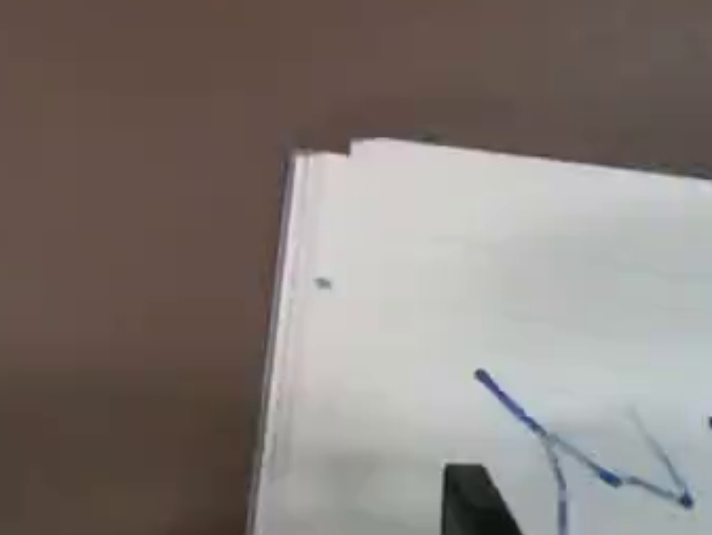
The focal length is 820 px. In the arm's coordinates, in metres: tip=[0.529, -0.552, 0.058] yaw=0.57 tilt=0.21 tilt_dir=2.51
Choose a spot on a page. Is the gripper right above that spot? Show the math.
Page: pixel (626, 324)
Spot straight below the gripper: (240, 413)
Offset right in the image ≈ 0.097 m
Offset up in the image ≈ 0.024 m
Image right, in the arm's axes = (cos(yaw), sin(yaw)) = (cos(0.57), sin(0.57)) = (0.842, 0.540)
Image up, in the arm's axes = (-sin(yaw), cos(yaw)) = (-0.540, 0.842)
Move = offset right × image right + offset up × image up = 0.097 × (0.842, 0.540) + 0.024 × (-0.540, 0.842) = (0.069, 0.073) m
Goal = tip + move = (0.529, -0.552) + (0.069, 0.073) = (0.598, -0.479) m
Length of the move = √(0.069² + 0.073²) = 0.100 m
Lined up (within 0.02 m)? 0.100 ≥ 0.02, so no
